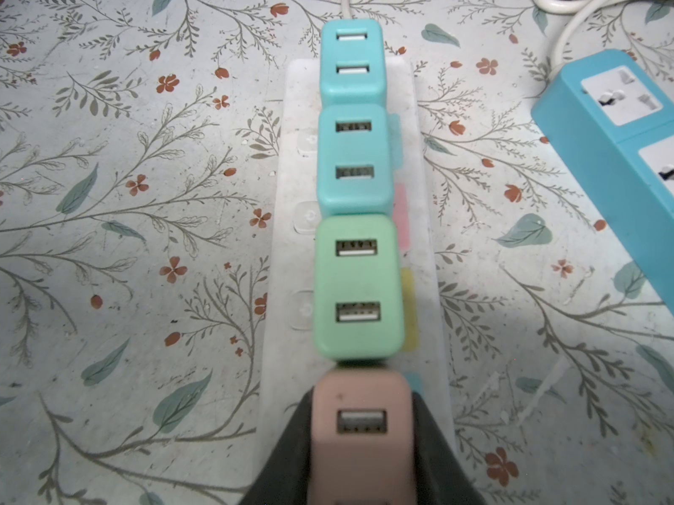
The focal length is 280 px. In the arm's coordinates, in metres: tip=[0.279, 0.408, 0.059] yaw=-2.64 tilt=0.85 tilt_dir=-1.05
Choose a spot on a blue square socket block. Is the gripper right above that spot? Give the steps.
Blue square socket block: at (351, 58)
Spot straight below the gripper: (360, 407)
Offset right in the image ≈ -0.002 m
Offset up in the image ≈ 0.115 m
Image right, in the arm's axes = (cos(yaw), sin(yaw)) = (cos(-2.64), sin(-2.64)) = (-0.877, -0.481)
Image up, in the arm's axes = (-sin(yaw), cos(yaw)) = (0.481, -0.877)
Move = offset right × image right + offset up × image up = -0.002 × (-0.877, -0.481) + 0.115 × (0.481, -0.877) = (0.057, -0.100) m
Target = tip + move = (0.279, 0.408) + (0.057, -0.100) = (0.336, 0.308) m
Length of the move = √(0.057² + (-0.100)²) = 0.115 m
Lined up (within 0.02 m)? 0.115 ≥ 0.02, so no
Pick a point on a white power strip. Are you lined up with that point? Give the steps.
White power strip: at (292, 369)
Spot straight below the gripper: (360, 407)
Offset right in the image ≈ -0.028 m
Offset up in the image ≈ 0.011 m
Image right, in the arm's axes = (cos(yaw), sin(yaw)) = (cos(-2.64), sin(-2.64)) = (-0.877, -0.481)
Image up, in the arm's axes = (-sin(yaw), cos(yaw)) = (0.481, -0.877)
Move = offset right × image right + offset up × image up = -0.028 × (-0.877, -0.481) + 0.011 × (0.481, -0.877) = (0.030, 0.004) m
Target = tip + move = (0.279, 0.408) + (0.030, 0.004) = (0.309, 0.412) m
Length of the move = √(0.030² + 0.004²) = 0.030 m
Lined up (within 0.02 m)? 0.030 ≥ 0.02, so no
